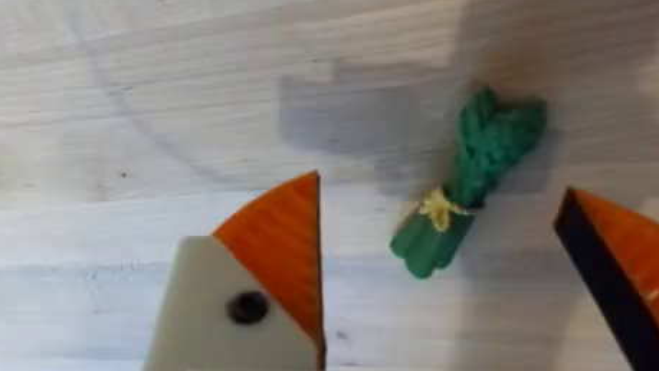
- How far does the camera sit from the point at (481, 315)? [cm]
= 29.8
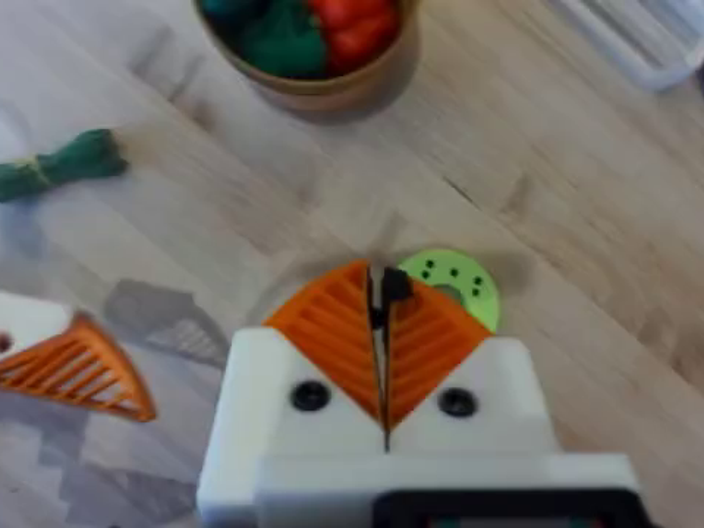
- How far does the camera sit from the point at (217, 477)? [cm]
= 11.7
